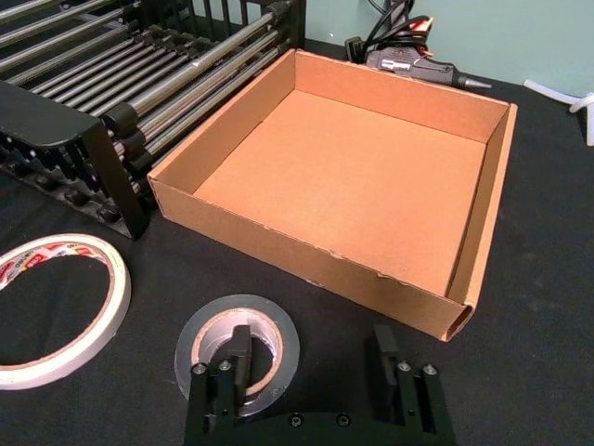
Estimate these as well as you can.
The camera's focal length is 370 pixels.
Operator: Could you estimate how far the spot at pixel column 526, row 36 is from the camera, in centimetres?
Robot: Around 34.7 centimetres.
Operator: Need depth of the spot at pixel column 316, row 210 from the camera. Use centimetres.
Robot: Around 26.1 centimetres.
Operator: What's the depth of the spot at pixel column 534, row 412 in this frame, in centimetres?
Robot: Around 17.8 centimetres.
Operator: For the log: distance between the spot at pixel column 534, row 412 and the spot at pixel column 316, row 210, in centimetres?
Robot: Around 16.8 centimetres.
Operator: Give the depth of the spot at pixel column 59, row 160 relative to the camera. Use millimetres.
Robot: Around 238 millimetres.
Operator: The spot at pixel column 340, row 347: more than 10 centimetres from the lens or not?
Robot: Yes.
